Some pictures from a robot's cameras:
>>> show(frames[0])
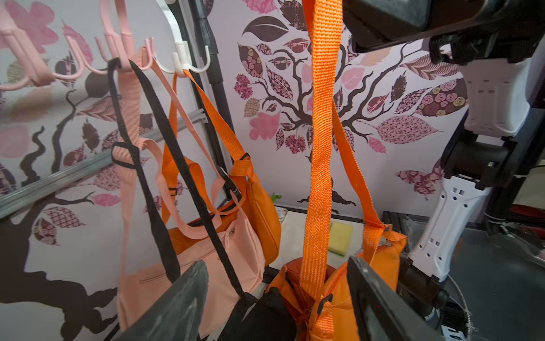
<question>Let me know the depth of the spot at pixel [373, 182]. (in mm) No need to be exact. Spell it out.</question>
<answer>seven hundred thirty-four millimetres</answer>
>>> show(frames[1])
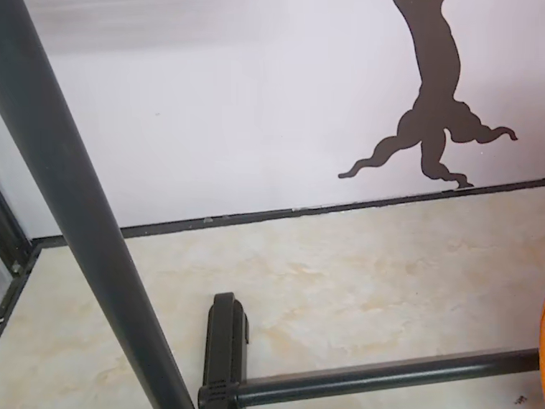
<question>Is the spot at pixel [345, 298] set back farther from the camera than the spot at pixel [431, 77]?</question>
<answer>no</answer>
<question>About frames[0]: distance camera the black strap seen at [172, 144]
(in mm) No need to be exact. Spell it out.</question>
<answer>two hundred forty millimetres</answer>
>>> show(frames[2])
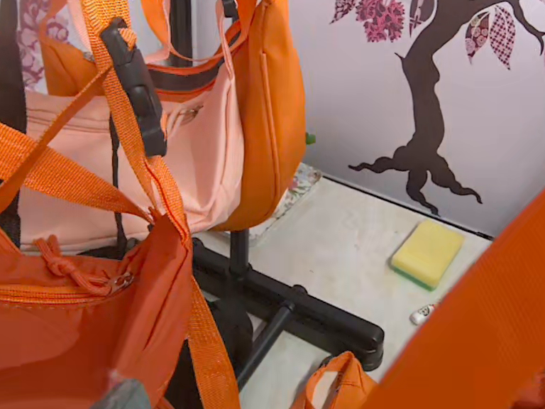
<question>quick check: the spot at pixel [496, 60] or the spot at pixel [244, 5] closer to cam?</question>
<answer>the spot at pixel [244, 5]</answer>
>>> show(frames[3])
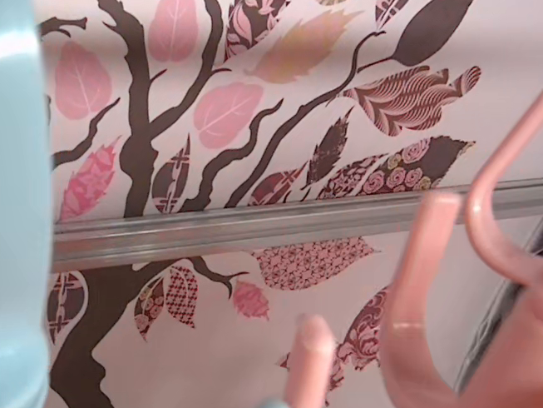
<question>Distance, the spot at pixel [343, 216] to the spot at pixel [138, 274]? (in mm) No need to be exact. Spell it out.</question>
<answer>two hundred thirteen millimetres</answer>
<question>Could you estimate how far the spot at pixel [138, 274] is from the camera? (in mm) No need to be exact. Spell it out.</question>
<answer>five hundred forty-one millimetres</answer>
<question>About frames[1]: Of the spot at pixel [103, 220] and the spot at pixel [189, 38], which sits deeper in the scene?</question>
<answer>the spot at pixel [189, 38]</answer>
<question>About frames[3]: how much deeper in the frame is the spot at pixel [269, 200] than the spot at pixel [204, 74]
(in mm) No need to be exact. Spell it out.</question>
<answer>one hundred five millimetres</answer>
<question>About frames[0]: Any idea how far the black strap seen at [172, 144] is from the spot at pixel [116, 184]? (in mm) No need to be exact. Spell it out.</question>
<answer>four hundred ninety-five millimetres</answer>
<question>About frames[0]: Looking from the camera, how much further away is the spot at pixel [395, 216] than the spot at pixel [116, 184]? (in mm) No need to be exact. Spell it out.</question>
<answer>one hundred sixty-two millimetres</answer>
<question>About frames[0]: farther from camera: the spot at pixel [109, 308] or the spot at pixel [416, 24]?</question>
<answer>the spot at pixel [109, 308]</answer>
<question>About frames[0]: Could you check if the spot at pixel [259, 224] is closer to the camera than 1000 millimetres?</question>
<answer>yes</answer>
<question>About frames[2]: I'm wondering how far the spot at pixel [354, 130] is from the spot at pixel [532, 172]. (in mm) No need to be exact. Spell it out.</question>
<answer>three hundred twenty-four millimetres</answer>
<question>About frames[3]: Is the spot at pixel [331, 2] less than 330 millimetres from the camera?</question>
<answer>no</answer>
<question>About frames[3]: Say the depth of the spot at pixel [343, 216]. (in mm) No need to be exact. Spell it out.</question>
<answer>six hundred six millimetres</answer>
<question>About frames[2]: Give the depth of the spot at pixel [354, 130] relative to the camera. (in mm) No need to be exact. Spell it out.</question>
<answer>eight hundred seventy-nine millimetres</answer>
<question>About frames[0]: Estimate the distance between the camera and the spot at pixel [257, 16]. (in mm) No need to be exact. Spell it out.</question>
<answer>six hundred thirty millimetres</answer>
